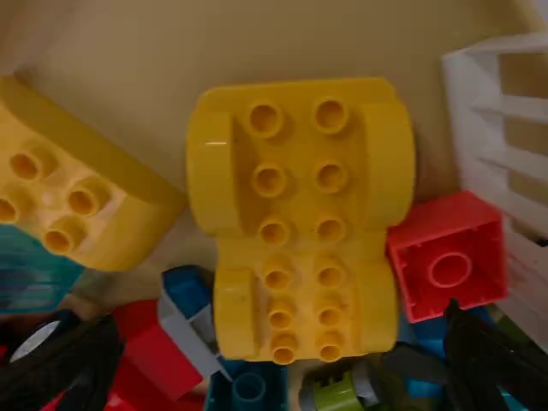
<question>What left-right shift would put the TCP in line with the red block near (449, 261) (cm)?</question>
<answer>right by 5.4</answer>
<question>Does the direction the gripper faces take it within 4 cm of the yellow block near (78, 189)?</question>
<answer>No.</answer>
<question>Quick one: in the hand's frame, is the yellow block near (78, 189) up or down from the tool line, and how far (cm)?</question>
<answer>up by 3.8</answer>
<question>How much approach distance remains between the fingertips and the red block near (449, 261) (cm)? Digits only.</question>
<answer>1.9</answer>
